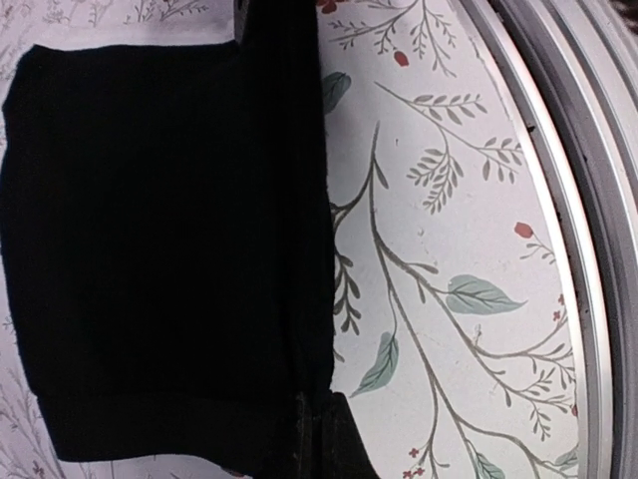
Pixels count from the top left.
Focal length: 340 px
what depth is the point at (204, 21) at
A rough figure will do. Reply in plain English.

Along the camera's viewing axis, the point at (204, 21) is 6 inches out.

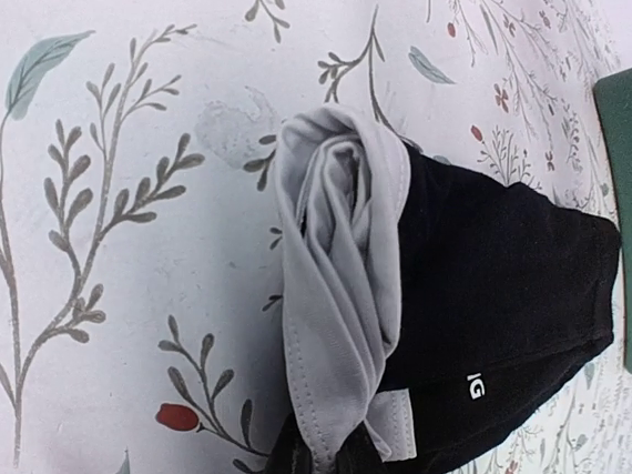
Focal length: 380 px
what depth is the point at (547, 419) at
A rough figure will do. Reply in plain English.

Along the camera's viewing axis, the point at (547, 419) is 7 inches out.

